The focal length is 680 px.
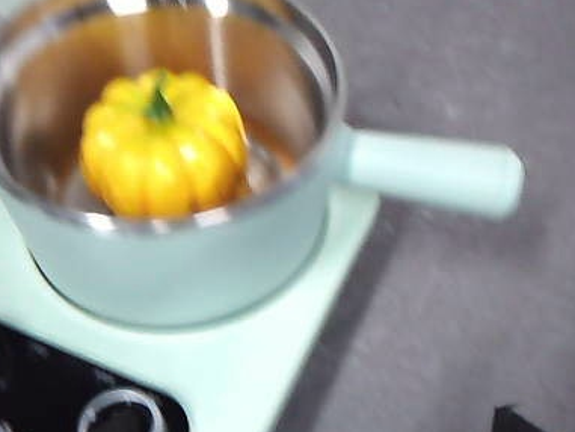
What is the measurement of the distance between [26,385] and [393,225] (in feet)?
0.761

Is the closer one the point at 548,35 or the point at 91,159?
the point at 91,159

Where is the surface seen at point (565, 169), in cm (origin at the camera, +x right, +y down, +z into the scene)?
(18.7, -3.1, 45.7)

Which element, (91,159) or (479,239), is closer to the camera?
(91,159)

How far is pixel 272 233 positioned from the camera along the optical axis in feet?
0.928

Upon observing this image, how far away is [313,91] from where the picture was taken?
313 mm

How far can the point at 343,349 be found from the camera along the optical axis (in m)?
0.375

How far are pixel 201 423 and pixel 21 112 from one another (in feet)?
0.523

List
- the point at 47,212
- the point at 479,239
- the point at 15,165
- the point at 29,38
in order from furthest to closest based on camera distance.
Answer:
the point at 479,239 > the point at 29,38 > the point at 15,165 > the point at 47,212

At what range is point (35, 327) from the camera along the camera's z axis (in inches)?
12.50

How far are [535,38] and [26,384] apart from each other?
1.447 feet

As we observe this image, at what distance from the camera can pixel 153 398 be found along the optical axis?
29.3 centimetres

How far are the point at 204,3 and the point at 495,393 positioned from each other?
252 millimetres

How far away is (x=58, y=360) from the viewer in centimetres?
30.7

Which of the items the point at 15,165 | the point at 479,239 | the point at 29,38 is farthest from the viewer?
the point at 479,239

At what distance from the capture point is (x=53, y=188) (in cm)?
33.4

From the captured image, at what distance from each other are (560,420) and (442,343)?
7.3 cm

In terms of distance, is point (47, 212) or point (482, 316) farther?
point (482, 316)

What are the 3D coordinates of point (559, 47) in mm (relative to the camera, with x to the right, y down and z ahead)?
(209, -129, 530)

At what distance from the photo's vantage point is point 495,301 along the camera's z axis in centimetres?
39.6

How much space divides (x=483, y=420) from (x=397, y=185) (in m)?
0.142

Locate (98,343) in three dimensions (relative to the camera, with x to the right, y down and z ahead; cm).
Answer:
(-8.7, 5.9, 31.4)

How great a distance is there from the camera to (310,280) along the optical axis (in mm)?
337
